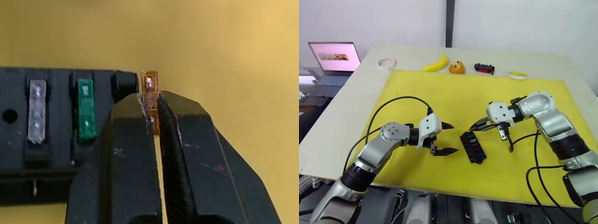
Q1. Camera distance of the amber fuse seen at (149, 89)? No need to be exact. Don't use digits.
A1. One hundred eleven millimetres

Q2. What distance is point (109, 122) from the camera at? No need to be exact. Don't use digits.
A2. Seventy-nine millimetres

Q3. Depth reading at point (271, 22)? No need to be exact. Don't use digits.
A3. Two hundred two millimetres

